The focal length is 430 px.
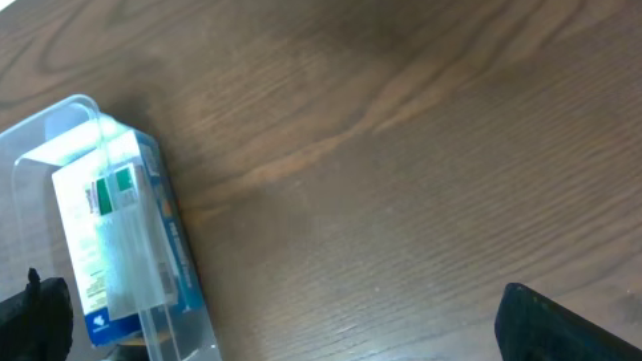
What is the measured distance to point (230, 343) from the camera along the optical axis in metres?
0.372

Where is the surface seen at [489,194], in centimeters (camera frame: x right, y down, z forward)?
(12.7, 1.0, 33.8)

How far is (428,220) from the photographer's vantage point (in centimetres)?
34.6

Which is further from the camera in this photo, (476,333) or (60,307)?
(476,333)

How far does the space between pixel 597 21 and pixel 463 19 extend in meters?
0.094

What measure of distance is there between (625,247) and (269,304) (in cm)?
26.5

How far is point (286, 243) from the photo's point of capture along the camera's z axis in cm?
37.0

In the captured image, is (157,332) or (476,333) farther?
(476,333)

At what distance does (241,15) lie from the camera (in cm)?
40.2

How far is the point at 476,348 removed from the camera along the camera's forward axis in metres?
0.330

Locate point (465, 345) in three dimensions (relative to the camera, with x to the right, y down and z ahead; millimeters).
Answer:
(105, 121, 332)

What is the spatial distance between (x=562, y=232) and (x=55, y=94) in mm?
496

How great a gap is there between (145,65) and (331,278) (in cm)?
27.9

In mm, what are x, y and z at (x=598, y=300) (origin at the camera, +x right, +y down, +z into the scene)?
(190, 82, 317)

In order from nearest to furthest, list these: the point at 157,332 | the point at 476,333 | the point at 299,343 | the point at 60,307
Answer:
1. the point at 60,307
2. the point at 157,332
3. the point at 476,333
4. the point at 299,343

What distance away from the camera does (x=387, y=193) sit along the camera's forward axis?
0.355m

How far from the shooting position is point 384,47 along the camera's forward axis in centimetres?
36.8

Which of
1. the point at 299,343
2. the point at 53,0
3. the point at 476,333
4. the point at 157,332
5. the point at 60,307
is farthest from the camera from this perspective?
the point at 53,0

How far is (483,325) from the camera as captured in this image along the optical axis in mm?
331

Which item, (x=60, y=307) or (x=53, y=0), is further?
(x=53, y=0)

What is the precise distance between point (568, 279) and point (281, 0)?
0.326m

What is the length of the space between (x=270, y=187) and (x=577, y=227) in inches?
9.23

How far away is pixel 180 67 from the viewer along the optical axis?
411mm
